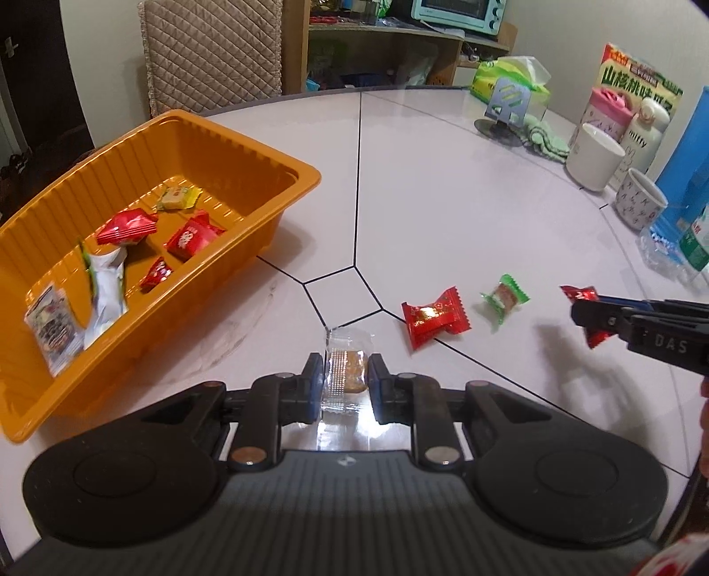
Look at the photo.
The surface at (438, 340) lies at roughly 234 millimeters from the camera.
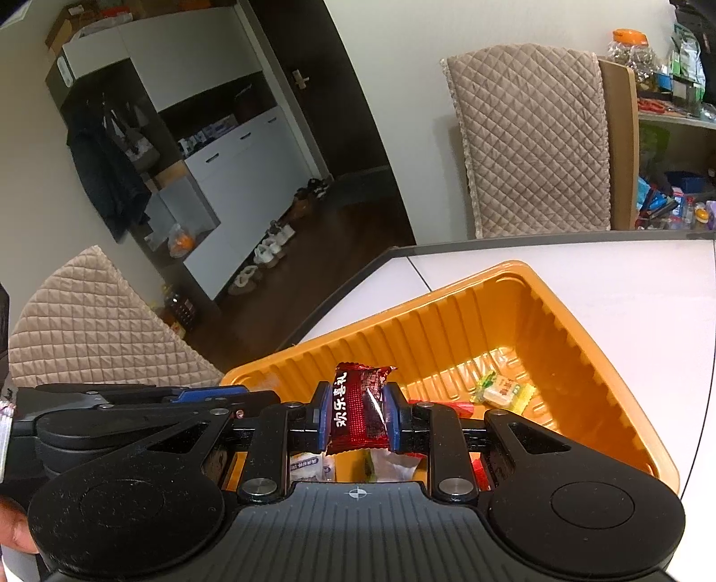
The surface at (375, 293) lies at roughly 391 millimeters from the camera.
